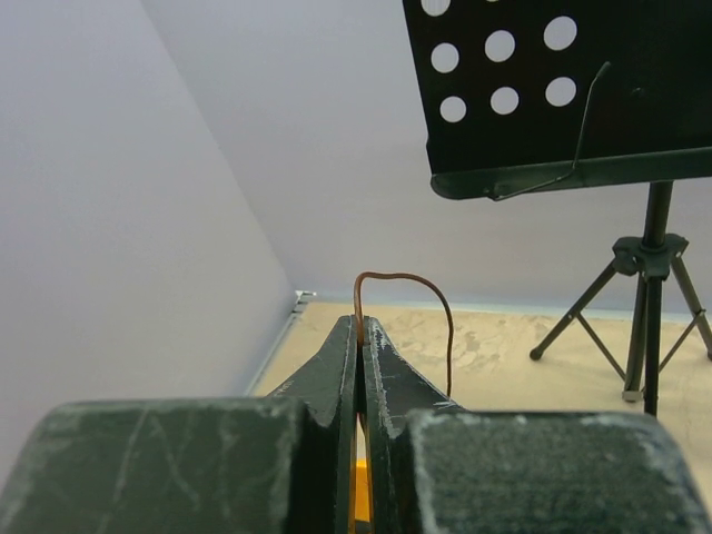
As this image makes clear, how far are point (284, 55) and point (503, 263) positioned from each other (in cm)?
51.3

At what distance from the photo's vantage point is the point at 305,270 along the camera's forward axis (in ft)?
3.363

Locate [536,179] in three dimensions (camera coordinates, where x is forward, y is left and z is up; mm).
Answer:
(376, -148, 81)

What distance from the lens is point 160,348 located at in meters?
0.752

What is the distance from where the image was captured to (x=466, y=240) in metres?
0.802

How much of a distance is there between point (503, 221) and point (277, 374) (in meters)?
0.529

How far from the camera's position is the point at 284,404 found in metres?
0.035

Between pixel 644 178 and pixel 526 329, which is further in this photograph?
pixel 526 329

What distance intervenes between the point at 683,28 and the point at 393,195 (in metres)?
0.523

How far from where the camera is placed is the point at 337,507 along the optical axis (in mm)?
64

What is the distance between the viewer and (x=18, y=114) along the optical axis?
0.553 meters

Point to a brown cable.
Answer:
(405, 275)

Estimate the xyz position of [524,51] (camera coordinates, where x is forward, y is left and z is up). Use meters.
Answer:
(0.332, -0.122, 0.170)

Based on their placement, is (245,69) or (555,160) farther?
(245,69)

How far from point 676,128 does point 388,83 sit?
1.364 ft

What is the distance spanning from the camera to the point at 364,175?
30.78 inches

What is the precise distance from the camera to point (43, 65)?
0.578 meters

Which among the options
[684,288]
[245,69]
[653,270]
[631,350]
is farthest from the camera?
[245,69]
